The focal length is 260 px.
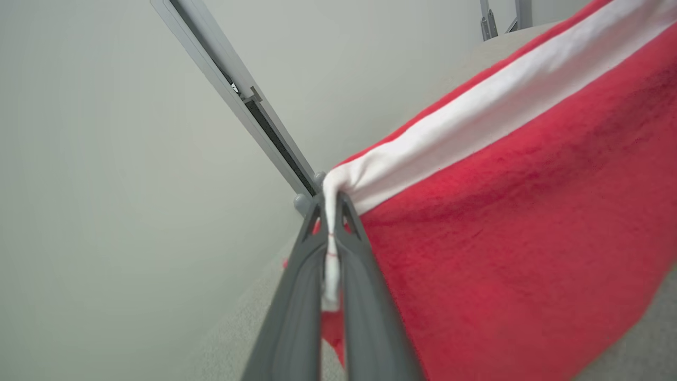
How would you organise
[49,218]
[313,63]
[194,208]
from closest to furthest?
1. [49,218]
2. [194,208]
3. [313,63]

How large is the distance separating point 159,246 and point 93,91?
0.236m

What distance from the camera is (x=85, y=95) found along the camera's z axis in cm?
32.4

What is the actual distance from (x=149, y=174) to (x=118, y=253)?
120mm

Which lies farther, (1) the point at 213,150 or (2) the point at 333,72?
(2) the point at 333,72

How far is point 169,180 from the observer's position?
0.394 metres

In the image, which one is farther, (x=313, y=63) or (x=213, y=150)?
(x=313, y=63)

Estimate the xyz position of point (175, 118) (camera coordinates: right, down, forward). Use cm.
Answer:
(-24.5, -10.1, 39.0)

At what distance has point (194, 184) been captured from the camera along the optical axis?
41.5 cm

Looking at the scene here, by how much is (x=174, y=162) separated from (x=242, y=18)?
10.81 inches

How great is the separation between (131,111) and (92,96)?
0.152 ft

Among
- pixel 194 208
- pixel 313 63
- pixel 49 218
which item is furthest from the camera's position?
pixel 313 63

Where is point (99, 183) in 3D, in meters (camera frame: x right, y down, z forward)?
(-0.323, -0.001, 0.341)

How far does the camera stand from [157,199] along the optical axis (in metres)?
0.386

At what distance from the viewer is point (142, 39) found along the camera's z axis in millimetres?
351

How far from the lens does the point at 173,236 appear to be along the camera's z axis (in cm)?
40.4

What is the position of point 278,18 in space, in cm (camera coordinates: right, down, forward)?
(-10.6, -31.2, 47.6)

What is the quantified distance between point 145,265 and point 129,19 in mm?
355

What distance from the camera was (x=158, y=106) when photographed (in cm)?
37.5

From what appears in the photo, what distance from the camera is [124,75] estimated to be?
0.346m

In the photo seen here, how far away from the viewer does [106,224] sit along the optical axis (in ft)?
1.146

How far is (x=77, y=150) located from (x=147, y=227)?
0.136 m
